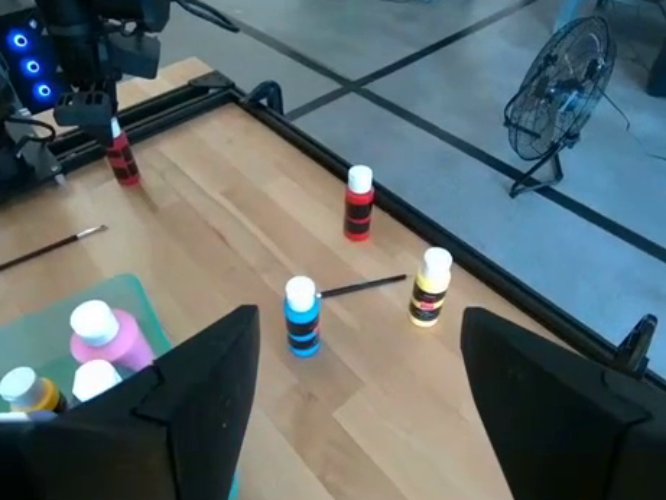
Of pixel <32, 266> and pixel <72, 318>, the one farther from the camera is pixel <32, 266>.
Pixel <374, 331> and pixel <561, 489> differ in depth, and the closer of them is pixel <561, 489>.
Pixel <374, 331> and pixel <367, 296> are 47mm apart.
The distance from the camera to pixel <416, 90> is 2421mm.
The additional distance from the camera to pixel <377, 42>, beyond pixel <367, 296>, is 2239mm.
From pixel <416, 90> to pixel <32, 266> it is 2187mm.
